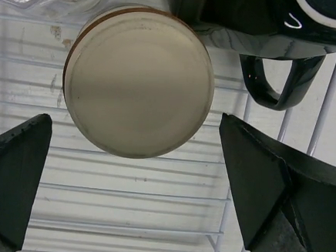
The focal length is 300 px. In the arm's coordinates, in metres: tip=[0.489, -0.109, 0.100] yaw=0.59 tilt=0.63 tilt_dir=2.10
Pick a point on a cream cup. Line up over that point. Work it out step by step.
Cream cup: pixel (138, 82)
Where the gripper would land: (133, 135)
Offset right in the picture ≈ 0.003 m
Offset up in the picture ≈ 0.031 m
Picture right, in the arm's axes = (cos(yaw), sin(yaw)) = (cos(0.59), sin(0.59)) = (0.831, 0.556)
Picture up, in the arm's axes = (-sin(yaw), cos(yaw)) = (-0.556, 0.831)
Move = offset right · picture right + offset up · picture up = 0.003 · (0.831, 0.556) + 0.031 · (-0.556, 0.831) = (-0.015, 0.027) m
Goal = tip + move = (0.489, -0.109) + (-0.015, 0.027) = (0.474, -0.082) m
Distance to move = √((-0.015)² + 0.027²) = 0.031 m
Lined up to begin with (within 0.02 m)? 0.031 ≥ 0.02, so no
